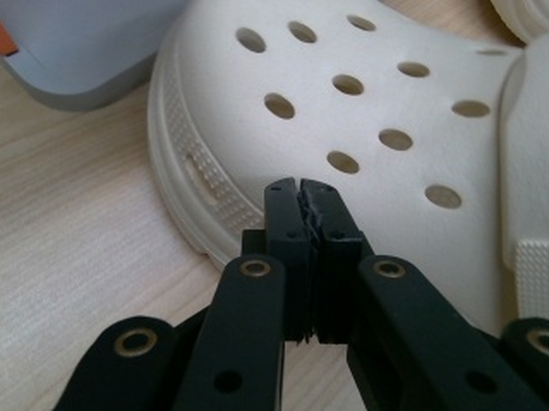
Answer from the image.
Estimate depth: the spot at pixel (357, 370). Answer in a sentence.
The depth is 7.7 cm.
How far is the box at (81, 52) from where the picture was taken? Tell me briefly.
Maybe 15.2 cm.
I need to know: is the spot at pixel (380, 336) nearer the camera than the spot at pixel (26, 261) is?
yes
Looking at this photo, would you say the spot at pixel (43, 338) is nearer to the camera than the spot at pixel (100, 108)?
yes
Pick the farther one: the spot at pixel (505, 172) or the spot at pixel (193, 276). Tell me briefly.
the spot at pixel (193, 276)
